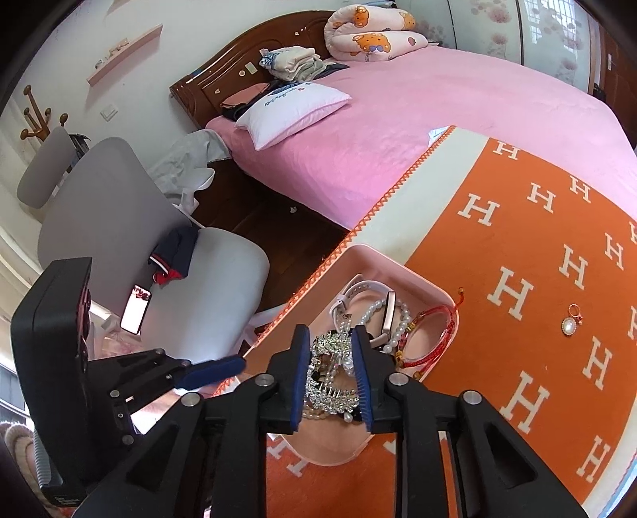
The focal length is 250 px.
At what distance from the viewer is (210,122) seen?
110.3cm

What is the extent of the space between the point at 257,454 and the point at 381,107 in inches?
37.37

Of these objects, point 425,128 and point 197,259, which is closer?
point 425,128

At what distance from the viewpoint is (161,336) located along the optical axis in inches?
23.46

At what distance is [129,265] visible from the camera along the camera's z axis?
60.7 centimetres

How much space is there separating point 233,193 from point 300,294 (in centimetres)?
117.9

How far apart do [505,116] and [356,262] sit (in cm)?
82.2

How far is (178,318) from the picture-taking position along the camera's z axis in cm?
60.1

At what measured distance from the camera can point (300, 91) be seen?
28.25 inches

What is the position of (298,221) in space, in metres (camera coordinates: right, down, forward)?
(-0.167, -0.288, 1.312)

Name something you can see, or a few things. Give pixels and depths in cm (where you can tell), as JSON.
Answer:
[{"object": "rhinestone comb", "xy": [333, 373], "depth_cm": 21.8}, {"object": "pearl ring", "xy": [571, 321]}, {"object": "orange blanket", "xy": [518, 359], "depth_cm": 17.4}]

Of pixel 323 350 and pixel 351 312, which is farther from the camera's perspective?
pixel 351 312

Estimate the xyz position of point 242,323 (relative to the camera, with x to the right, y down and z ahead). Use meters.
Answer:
(-0.211, 0.119, 0.560)

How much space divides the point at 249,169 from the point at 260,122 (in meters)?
0.345

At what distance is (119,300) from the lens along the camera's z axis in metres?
0.608

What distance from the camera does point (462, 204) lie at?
0.277 m

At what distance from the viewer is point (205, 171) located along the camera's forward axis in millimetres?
505

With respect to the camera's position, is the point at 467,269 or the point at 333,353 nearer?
the point at 333,353
